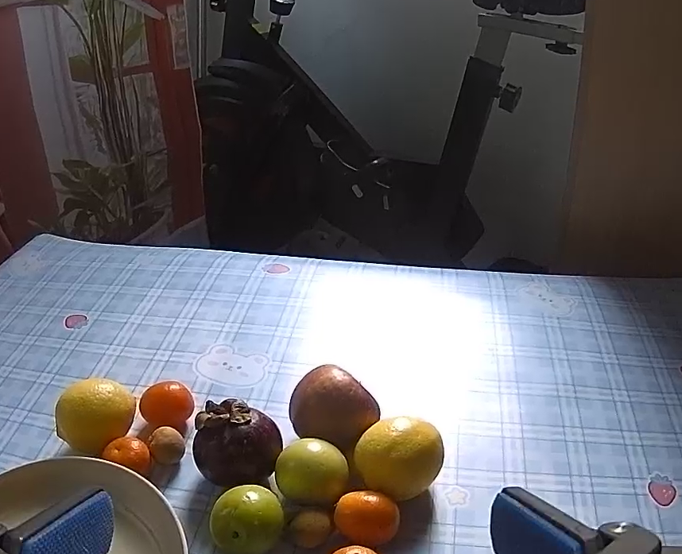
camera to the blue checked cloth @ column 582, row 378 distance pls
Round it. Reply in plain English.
The blue checked cloth @ column 582, row 378 has a depth from the camera of 48 centimetres.
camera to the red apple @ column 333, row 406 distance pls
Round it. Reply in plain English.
The red apple @ column 333, row 406 has a depth from the camera of 39 centimetres.
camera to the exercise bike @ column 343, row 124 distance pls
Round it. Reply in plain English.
The exercise bike @ column 343, row 124 has a depth from the camera of 118 centimetres.
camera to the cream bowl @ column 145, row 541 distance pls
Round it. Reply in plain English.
The cream bowl @ column 145, row 541 has a depth from the camera of 34 centimetres.
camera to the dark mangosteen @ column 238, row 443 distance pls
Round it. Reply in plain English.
The dark mangosteen @ column 238, row 443 has a depth from the camera of 36 centimetres.
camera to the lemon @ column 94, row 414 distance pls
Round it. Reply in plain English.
The lemon @ column 94, row 414 has a depth from the camera of 39 centimetres.
